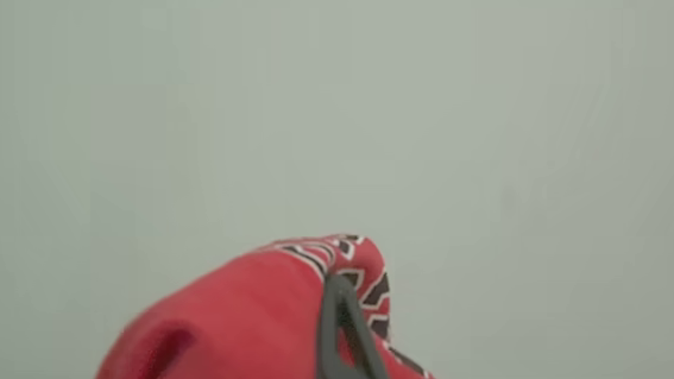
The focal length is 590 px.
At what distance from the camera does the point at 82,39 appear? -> 684mm
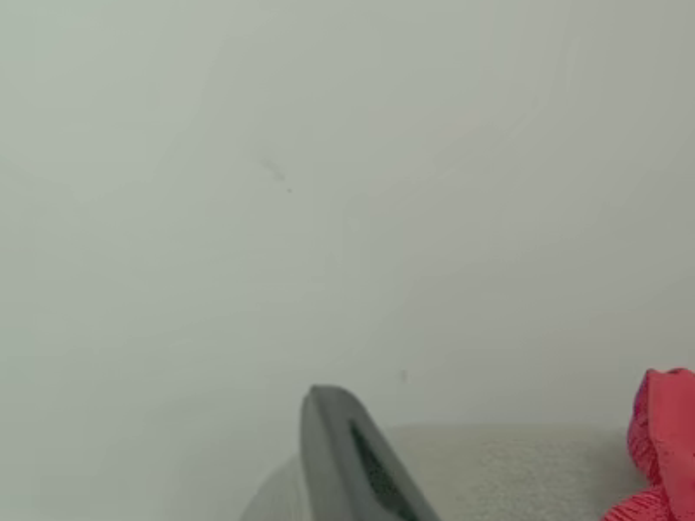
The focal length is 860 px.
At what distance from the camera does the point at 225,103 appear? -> 644mm
